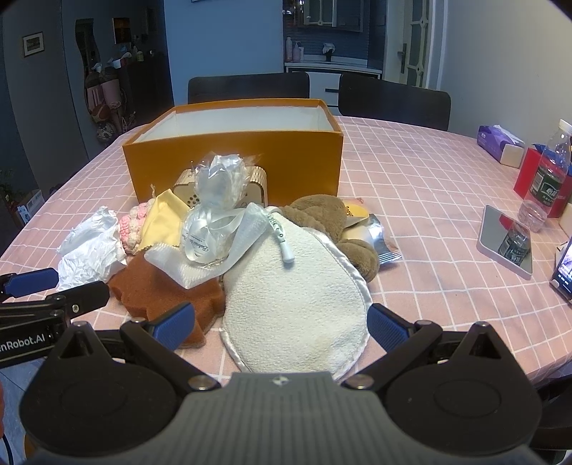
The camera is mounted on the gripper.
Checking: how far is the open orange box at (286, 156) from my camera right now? 308 mm
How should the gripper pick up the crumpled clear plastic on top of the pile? Pinch a raised fold gently and lift slowly so it doesn't drag other items along.
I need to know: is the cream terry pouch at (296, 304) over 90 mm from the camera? yes
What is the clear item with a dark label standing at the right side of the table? A plastic bottle
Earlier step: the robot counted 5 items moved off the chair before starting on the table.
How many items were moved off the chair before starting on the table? 5 items
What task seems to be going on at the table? Packing items into a box
